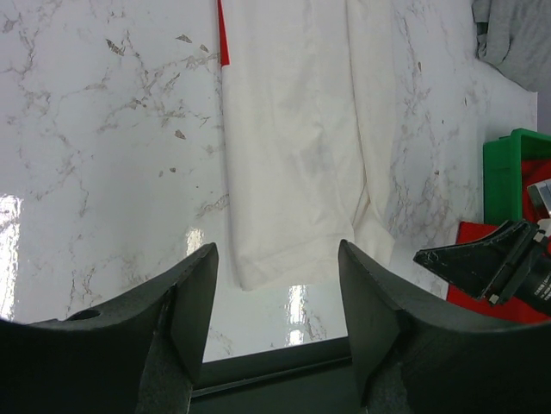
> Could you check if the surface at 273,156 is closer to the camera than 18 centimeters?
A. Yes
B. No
B
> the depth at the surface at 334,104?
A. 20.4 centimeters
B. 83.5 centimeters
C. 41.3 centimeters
C
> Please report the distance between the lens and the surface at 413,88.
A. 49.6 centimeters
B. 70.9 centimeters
A
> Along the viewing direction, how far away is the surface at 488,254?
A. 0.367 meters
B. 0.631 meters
A
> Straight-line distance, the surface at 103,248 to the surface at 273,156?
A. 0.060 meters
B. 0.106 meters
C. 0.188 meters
C
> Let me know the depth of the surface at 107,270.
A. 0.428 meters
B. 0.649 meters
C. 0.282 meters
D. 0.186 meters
C
